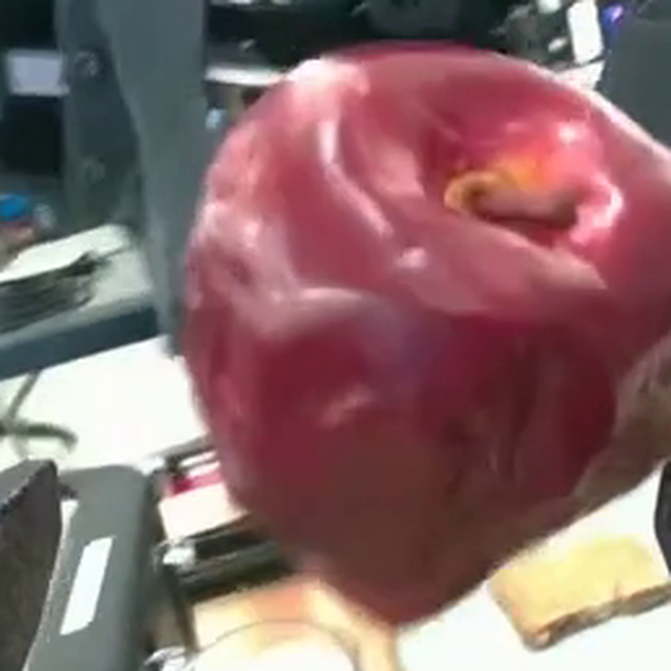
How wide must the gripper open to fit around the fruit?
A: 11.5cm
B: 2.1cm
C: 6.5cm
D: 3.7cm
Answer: C
